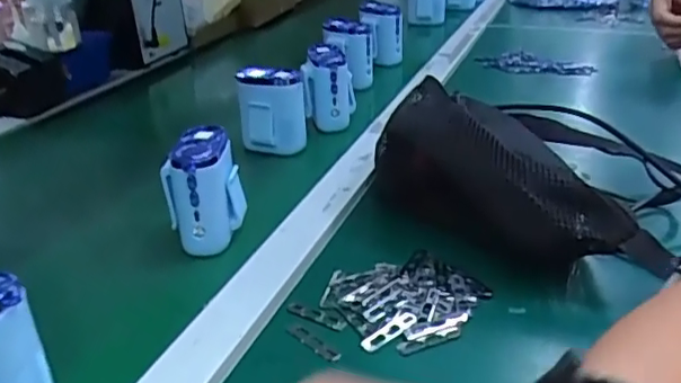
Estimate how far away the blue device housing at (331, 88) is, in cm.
73.9
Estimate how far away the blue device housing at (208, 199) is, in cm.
50.7
